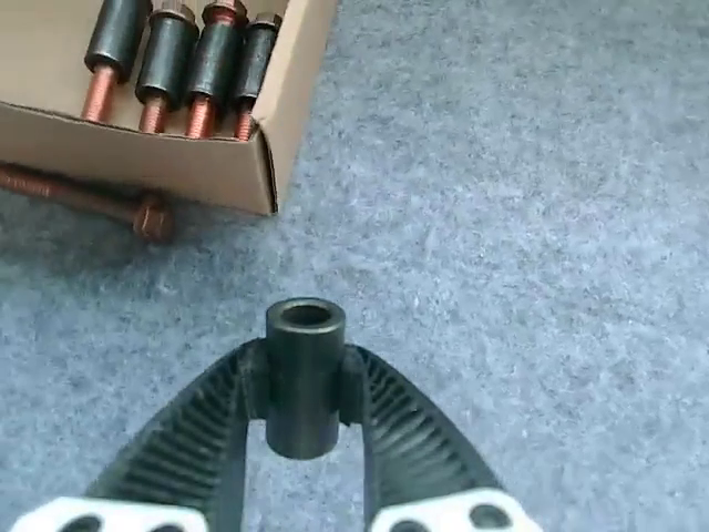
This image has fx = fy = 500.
<question>The black sleeve: how wide?</question>
<answer>1.7 cm</answer>
<question>Which has the lower depth value, the cardboard box or the black sleeve?</question>
<answer>The black sleeve</answer>
<question>Before I go further, how long is the black sleeve?</question>
<answer>4.0 cm</answer>
